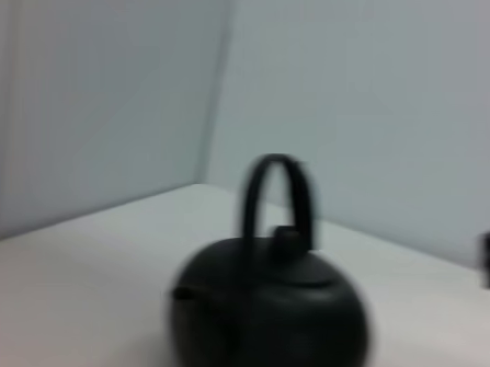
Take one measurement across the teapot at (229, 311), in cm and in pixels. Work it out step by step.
True size ≈ 11.3 cm
Opposite edges: (171, 337), (333, 266)
Size in pixels = sqrt((333 - 171)^2 + (337 - 266)^2) = 177 px
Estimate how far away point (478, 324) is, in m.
0.62
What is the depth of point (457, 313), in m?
0.64
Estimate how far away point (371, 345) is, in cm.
42.1
